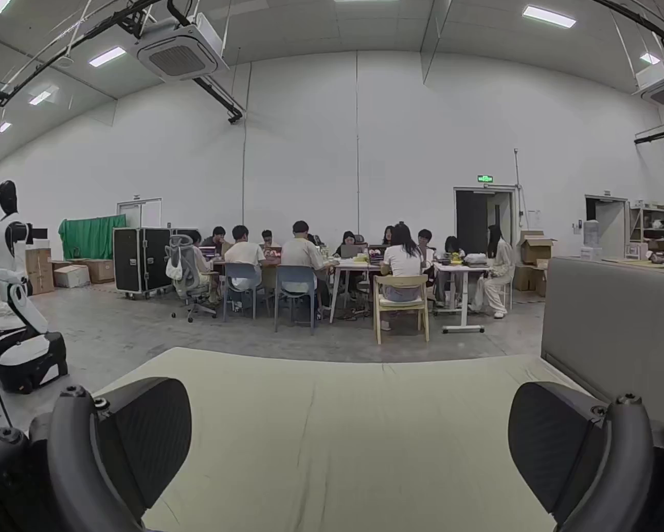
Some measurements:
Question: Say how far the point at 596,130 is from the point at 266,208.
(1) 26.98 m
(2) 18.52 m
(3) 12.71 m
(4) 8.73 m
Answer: 4

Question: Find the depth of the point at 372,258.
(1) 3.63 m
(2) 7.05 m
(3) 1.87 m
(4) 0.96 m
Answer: 1

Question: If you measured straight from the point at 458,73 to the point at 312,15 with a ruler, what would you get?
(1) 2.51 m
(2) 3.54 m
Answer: 2

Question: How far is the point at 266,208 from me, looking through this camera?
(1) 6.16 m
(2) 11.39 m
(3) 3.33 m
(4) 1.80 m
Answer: 1

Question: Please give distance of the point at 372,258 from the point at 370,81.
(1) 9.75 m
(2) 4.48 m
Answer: 2

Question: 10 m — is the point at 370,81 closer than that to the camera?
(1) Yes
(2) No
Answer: 1

